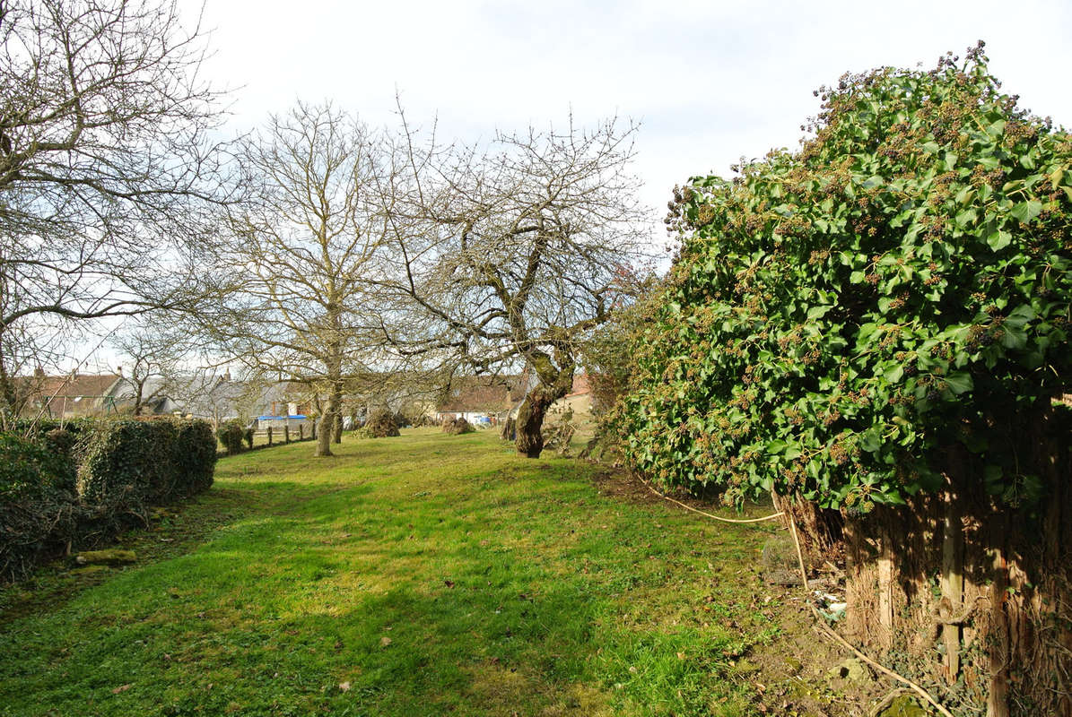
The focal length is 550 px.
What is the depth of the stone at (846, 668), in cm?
388.7
